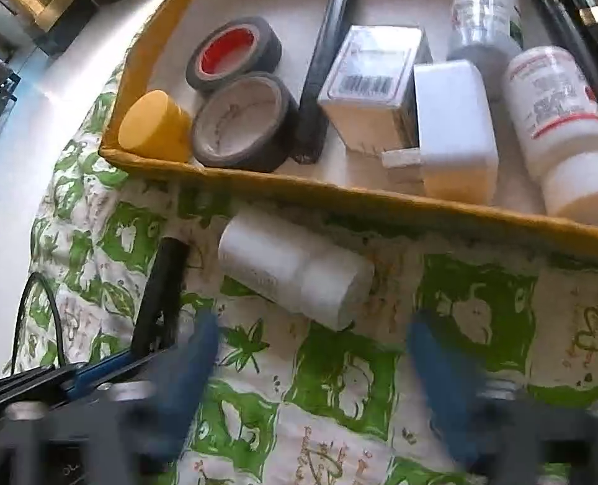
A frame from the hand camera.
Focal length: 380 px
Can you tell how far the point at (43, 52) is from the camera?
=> Looks like 93.2 in.
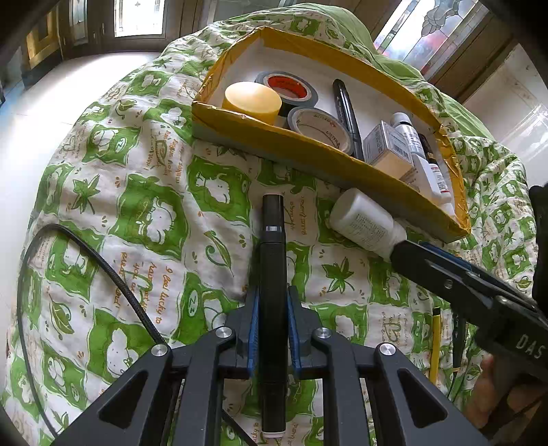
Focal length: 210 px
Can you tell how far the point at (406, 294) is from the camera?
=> Looks like 5.8 in.
